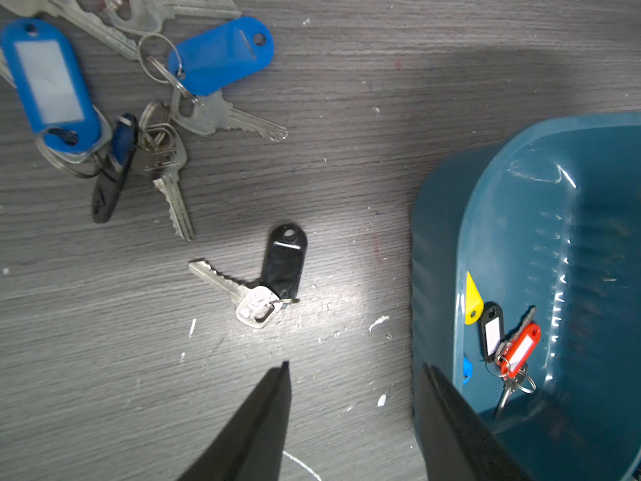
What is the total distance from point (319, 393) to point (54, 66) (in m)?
0.206

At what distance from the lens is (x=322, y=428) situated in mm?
193

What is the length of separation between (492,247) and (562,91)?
0.112 m

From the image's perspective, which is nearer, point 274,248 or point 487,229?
point 274,248

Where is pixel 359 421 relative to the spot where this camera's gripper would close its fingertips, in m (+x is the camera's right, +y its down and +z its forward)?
(0.019, 0.076, 0.102)

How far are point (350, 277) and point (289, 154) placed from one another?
78 mm

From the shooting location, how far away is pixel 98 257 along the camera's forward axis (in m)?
0.143

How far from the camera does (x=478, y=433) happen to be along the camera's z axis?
6.1cm

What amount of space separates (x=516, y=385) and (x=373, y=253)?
0.587 feet

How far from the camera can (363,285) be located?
0.570 feet

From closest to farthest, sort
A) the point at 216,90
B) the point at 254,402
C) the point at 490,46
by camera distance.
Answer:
the point at 254,402
the point at 216,90
the point at 490,46

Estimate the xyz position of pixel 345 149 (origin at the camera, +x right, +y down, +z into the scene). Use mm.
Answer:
(15, -49, 151)

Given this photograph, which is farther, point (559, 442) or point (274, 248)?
point (559, 442)

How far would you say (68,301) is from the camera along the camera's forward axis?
14.5cm

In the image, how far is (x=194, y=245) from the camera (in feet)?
0.489

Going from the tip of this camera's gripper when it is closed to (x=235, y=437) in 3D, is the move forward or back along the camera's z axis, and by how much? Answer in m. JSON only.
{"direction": "back", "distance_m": 0.030}

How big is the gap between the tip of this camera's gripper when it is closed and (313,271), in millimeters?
76

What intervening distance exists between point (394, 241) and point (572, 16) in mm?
184

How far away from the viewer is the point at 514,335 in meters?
0.203

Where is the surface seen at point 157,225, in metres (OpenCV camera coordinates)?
(-0.081, -0.007, 0.144)

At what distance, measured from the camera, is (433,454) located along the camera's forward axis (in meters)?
0.079

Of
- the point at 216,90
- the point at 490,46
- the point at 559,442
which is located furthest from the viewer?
the point at 559,442

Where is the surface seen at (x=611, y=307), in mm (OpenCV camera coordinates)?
(212, 46, 175)

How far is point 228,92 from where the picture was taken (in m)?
0.135

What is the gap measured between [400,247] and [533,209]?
0.350ft

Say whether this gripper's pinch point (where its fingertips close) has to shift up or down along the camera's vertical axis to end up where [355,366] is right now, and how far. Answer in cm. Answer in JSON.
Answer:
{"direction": "down", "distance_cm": 3.4}
